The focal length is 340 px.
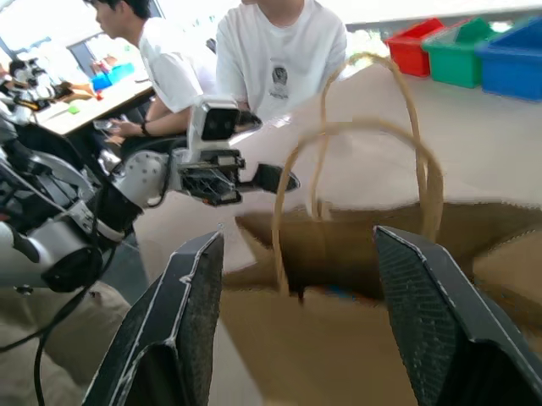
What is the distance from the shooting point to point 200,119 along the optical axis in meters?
0.352

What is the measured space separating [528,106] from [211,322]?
1.911 ft

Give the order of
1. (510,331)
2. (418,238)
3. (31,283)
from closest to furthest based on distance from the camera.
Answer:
(510,331)
(418,238)
(31,283)

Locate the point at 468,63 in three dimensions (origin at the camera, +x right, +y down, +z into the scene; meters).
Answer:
(0.341, -0.238, 0.558)

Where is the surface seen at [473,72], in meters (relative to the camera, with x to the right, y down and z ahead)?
(0.350, -0.222, 0.557)

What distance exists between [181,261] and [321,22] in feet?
3.180

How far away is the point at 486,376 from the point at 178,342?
0.056m

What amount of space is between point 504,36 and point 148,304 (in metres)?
0.675

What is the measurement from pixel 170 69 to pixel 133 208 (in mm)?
813

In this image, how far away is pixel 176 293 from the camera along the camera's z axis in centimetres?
6.7

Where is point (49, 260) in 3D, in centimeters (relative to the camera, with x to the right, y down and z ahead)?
(-23.3, 6.1, 35.5)

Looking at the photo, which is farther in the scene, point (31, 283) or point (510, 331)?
point (31, 283)

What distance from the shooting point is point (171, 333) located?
0.060 m

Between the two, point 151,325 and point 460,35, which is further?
point 460,35

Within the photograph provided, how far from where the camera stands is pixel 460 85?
588mm

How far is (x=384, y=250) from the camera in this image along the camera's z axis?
0.096m

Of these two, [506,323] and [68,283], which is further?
[68,283]

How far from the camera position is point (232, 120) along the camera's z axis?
14.22 inches

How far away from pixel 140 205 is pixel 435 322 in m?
0.386

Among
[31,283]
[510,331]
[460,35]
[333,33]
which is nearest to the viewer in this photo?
[510,331]

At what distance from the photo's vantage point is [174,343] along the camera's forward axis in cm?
6.0

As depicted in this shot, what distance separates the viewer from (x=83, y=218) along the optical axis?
0.385 m

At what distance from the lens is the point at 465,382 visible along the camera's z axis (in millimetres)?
62
